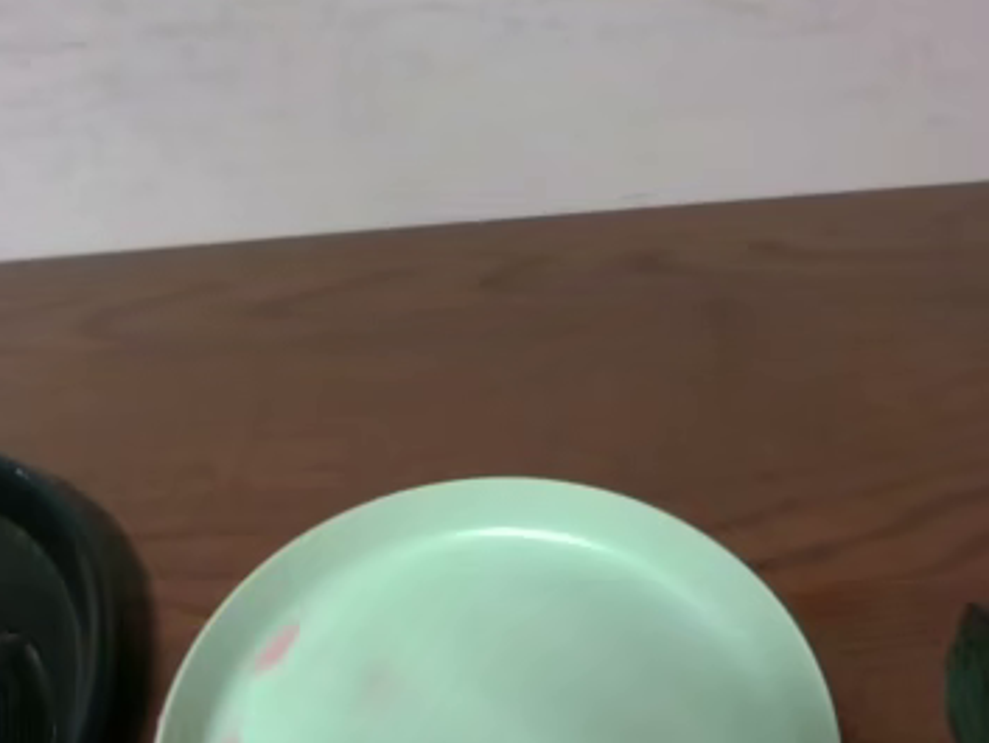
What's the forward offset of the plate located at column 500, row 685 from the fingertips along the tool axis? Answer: 145 mm
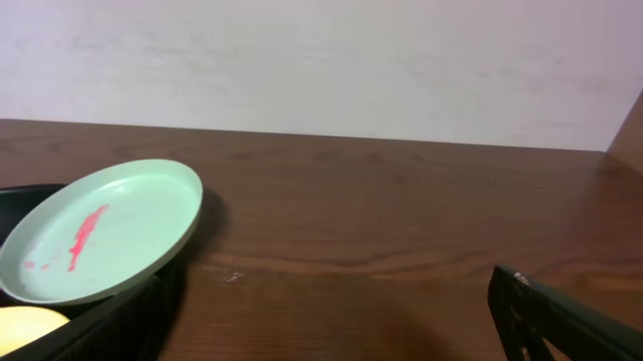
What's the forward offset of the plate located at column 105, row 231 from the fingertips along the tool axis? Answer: 209 mm
